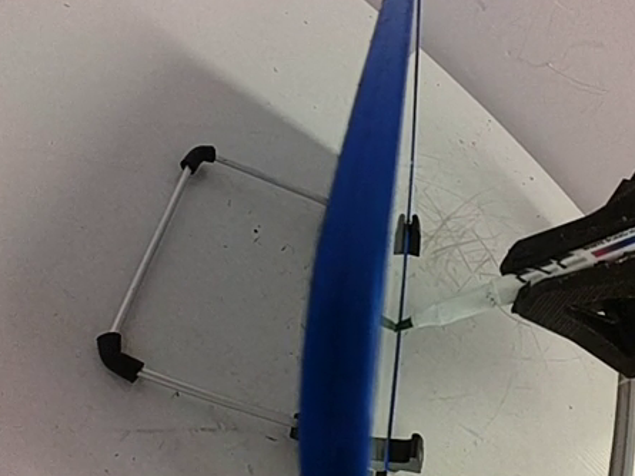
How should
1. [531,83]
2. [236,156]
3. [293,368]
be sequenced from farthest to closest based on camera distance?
1. [531,83]
2. [236,156]
3. [293,368]

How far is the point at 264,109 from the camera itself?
15.06 inches

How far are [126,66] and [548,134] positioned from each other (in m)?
0.584

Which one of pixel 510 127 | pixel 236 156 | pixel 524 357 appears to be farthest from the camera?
pixel 510 127

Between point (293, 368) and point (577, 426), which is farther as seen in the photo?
point (577, 426)

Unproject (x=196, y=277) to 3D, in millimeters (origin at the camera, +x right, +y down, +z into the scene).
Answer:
(-66, 21, 260)

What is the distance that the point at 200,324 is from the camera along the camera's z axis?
24.5 cm

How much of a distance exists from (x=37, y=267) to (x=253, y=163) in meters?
0.168

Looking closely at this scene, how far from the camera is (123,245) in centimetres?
24.8

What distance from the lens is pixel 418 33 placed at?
703mm

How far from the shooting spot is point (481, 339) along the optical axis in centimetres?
35.1

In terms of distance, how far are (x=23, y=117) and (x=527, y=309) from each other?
290mm

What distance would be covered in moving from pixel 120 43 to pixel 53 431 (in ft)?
0.947

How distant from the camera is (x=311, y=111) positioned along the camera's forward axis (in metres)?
0.413

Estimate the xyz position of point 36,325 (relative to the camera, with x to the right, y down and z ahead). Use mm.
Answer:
(-131, 39, 198)

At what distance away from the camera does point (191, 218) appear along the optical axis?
0.925 ft

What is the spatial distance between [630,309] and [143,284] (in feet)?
0.739

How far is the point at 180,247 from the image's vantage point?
26.7cm

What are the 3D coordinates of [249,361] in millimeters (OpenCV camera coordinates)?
(-36, 64, 246)

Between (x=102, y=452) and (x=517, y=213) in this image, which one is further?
(x=517, y=213)

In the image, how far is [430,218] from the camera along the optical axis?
16.15 inches

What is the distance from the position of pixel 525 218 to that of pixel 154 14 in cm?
44.1

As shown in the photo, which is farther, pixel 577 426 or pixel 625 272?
pixel 577 426
